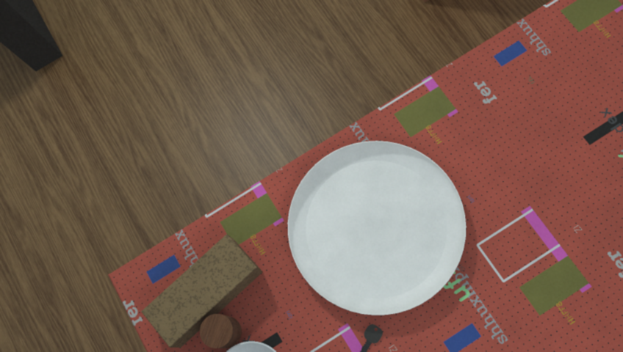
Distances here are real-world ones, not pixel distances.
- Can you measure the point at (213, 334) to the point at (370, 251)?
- about 22.9 centimeters
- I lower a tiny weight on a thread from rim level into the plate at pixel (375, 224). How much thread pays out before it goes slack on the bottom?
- about 2.0 centimeters
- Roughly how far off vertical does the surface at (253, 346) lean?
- about 37 degrees
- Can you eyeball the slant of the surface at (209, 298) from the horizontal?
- about 0 degrees
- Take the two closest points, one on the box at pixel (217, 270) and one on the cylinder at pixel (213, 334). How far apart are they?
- about 0.5 centimeters
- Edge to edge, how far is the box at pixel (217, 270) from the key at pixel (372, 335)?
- about 15.6 centimeters
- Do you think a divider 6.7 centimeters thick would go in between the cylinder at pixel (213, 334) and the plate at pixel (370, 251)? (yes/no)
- yes
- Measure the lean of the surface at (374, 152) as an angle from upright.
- about 58 degrees
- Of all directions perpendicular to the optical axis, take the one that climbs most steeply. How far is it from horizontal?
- about 17 degrees
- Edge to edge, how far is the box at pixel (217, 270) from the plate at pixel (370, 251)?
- about 4.7 centimeters
